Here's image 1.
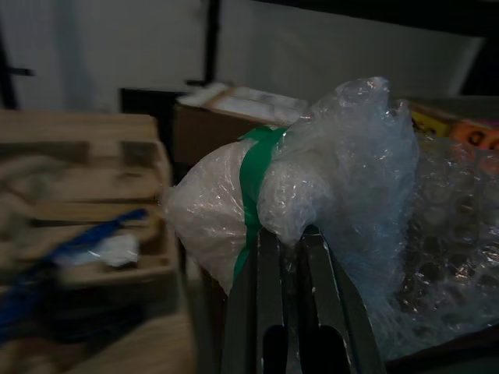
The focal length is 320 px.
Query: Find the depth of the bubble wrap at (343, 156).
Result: Approximately 4.0 in.
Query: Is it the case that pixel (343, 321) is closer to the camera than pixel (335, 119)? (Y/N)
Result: Y.
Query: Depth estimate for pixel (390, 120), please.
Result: Approximately 4.2 in.
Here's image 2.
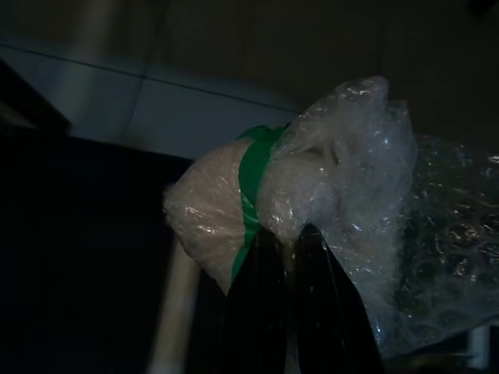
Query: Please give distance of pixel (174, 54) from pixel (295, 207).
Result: Approximately 33.5 in.
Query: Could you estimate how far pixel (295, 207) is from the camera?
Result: Approximately 3.8 in.
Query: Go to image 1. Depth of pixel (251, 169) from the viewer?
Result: Approximately 4.7 in.
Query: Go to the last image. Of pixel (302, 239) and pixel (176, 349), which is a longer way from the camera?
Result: Pixel (176, 349).
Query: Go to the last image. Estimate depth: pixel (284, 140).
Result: Approximately 4.5 in.
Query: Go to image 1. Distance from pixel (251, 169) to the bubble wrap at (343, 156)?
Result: Approximately 1.4 in.
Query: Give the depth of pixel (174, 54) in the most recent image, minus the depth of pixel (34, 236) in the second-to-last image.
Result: 19.8 in.
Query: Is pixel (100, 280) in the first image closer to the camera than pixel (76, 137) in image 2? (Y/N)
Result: Y.
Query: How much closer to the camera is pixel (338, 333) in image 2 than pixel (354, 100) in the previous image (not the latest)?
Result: 1.6 in.
